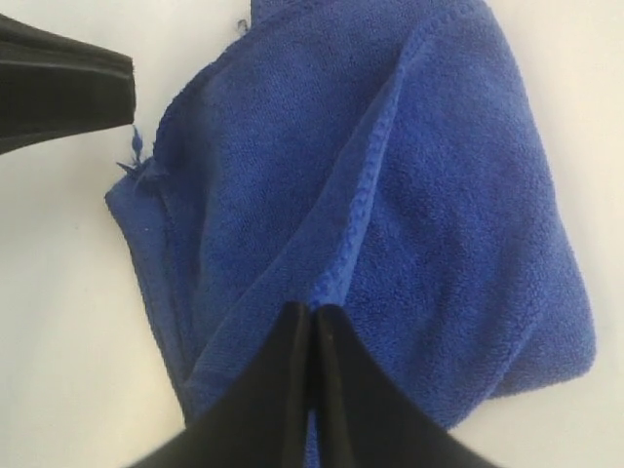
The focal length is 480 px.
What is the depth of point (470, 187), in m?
0.172
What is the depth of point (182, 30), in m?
0.250
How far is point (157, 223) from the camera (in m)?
0.217
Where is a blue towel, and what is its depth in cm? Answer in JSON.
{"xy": [352, 161], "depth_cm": 17.2}
